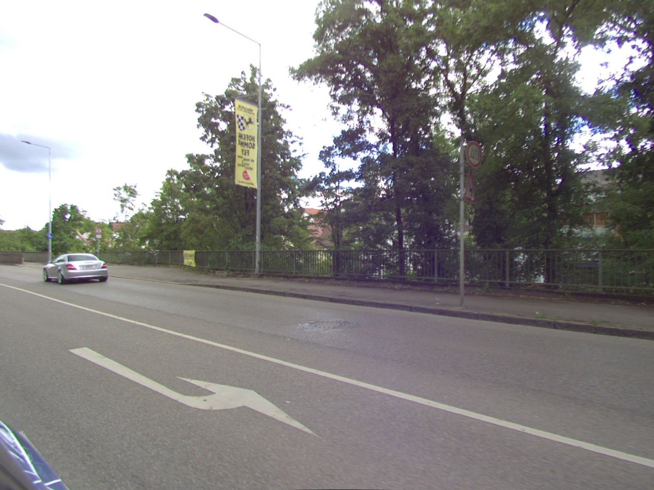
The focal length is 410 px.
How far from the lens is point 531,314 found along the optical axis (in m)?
7.71

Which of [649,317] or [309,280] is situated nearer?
[649,317]

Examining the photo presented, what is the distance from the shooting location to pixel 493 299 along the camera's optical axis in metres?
9.65

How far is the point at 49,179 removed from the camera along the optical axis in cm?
3694

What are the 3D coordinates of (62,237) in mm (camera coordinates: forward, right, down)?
(51719, -32612, -937)

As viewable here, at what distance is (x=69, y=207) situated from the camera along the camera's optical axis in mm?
54251

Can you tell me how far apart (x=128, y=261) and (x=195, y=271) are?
15.8 metres

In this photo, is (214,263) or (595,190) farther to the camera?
(214,263)

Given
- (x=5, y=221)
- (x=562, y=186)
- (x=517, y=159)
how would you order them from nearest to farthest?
(x=517, y=159)
(x=562, y=186)
(x=5, y=221)

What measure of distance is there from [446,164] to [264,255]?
8915 millimetres

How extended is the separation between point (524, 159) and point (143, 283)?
15.3 m

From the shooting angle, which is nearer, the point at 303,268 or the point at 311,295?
the point at 311,295

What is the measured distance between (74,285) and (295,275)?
8965 mm

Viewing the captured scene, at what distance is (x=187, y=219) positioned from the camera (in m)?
36.0

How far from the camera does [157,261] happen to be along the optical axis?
31.9m

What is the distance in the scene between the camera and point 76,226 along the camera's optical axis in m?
53.9

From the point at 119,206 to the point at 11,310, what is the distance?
35.7 meters

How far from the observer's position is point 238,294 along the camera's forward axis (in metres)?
13.4

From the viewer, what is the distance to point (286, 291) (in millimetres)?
12445

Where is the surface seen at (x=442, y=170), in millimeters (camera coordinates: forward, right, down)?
(12669, 3628, -2272)

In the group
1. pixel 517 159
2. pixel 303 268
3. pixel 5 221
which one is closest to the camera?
pixel 517 159

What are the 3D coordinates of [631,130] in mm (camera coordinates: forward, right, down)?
(7592, 5848, -2150)

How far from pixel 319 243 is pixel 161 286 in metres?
7.11
